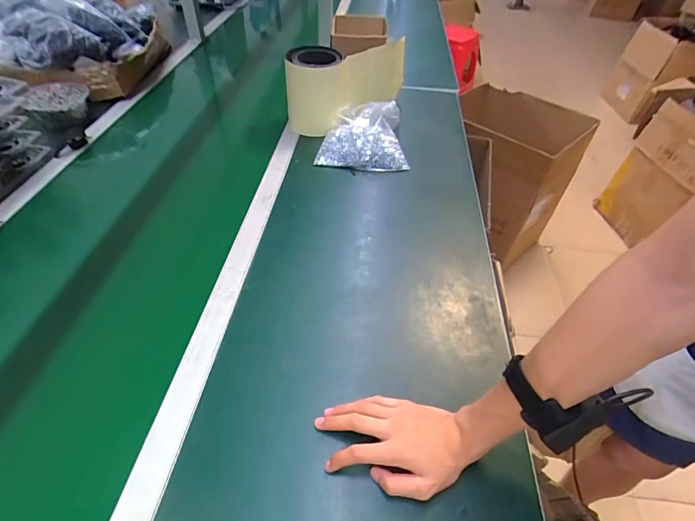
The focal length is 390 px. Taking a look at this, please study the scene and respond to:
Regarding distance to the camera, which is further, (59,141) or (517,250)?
(517,250)

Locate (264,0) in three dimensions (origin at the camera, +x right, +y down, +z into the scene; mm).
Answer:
(-382, -1204, 1784)

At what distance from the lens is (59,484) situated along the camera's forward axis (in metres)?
0.913

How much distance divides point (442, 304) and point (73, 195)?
2.760ft

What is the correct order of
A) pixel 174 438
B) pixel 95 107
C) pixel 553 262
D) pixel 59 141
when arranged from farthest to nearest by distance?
pixel 553 262
pixel 95 107
pixel 59 141
pixel 174 438

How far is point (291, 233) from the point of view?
0.675 meters

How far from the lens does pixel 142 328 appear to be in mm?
960

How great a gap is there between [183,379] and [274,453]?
0.147 meters

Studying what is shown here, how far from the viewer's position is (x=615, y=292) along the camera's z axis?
295mm

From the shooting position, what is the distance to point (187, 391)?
469 millimetres

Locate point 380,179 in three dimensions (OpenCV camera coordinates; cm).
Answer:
(6.8, -17.0, 80.8)

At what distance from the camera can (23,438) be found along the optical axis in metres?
0.866

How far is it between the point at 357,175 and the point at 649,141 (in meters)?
1.401

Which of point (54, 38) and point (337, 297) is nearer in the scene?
point (337, 297)

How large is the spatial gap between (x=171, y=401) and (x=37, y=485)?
0.748m

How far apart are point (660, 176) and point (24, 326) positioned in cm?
211.1

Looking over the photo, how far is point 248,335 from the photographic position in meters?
0.534

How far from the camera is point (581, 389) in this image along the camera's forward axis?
32.5cm

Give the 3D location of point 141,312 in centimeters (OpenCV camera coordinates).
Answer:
(-50.5, 12.7, 94.8)

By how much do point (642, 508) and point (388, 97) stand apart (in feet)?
4.409

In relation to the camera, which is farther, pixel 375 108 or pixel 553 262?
pixel 553 262

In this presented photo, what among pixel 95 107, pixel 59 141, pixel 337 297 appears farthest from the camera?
pixel 95 107

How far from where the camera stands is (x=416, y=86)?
109.2cm
